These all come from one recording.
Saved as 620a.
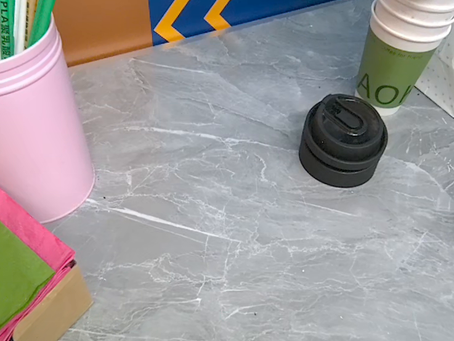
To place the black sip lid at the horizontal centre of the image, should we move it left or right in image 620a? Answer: Left
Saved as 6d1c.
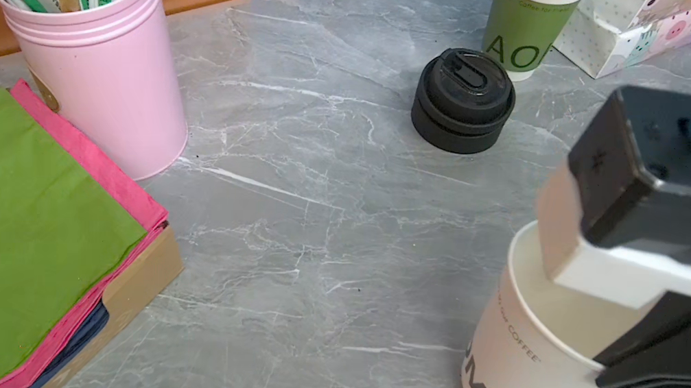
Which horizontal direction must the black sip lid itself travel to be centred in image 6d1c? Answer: Left
